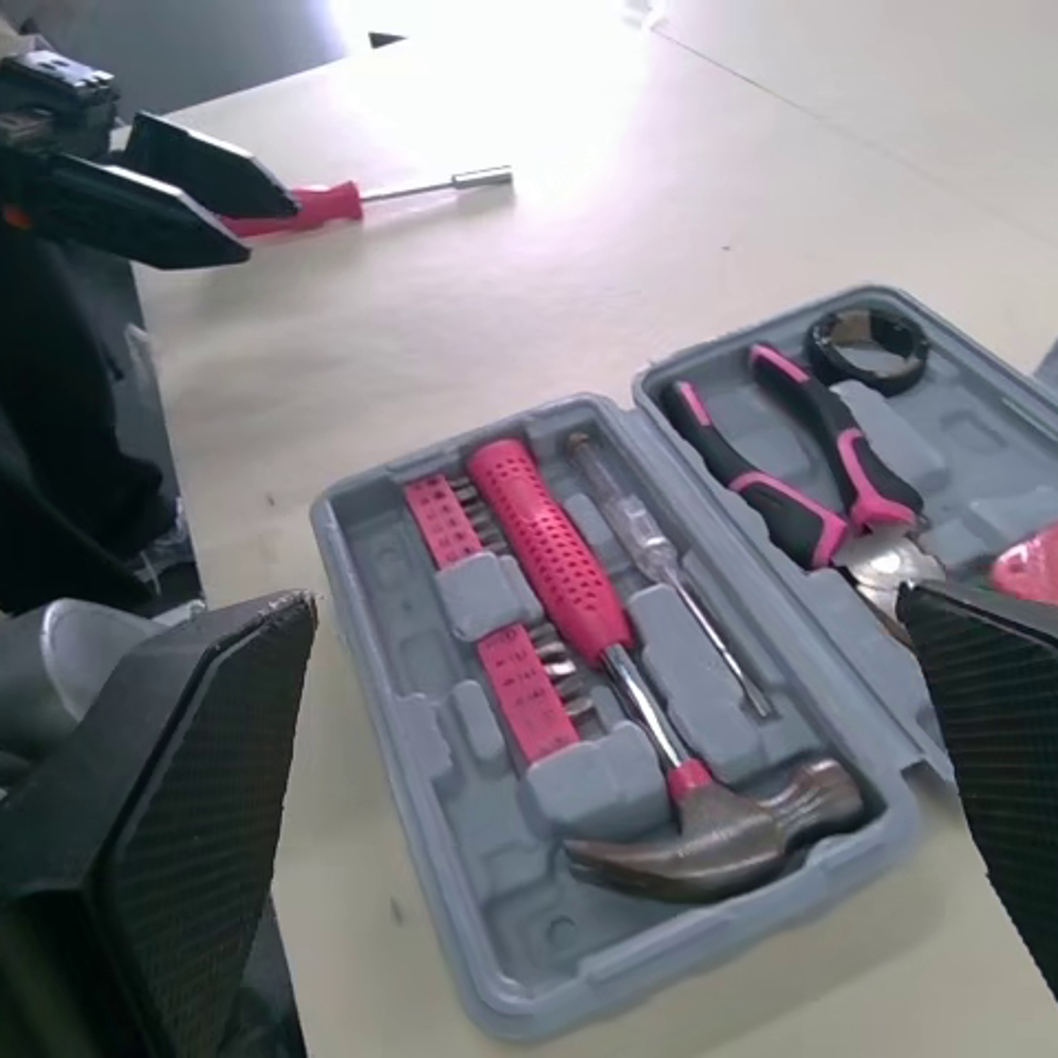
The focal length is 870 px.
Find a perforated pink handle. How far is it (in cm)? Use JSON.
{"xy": [574, 589], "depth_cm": 27.6}
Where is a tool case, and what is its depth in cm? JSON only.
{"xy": [1003, 450], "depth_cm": 29.6}
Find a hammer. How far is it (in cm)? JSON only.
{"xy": [735, 838], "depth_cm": 21.6}
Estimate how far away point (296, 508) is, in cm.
35.0
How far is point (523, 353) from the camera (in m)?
0.40
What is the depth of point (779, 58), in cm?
57.9
